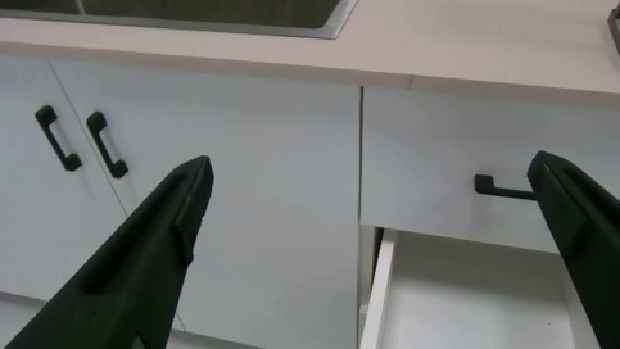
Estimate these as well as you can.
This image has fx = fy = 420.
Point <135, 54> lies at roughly 0.483 meters from the camera.
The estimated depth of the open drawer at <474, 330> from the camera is 0.632 meters.
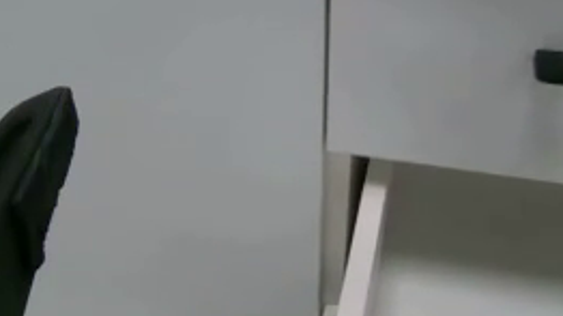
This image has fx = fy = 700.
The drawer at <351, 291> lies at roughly 0.501 meters from the camera.
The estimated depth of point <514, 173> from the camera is 0.521 meters.
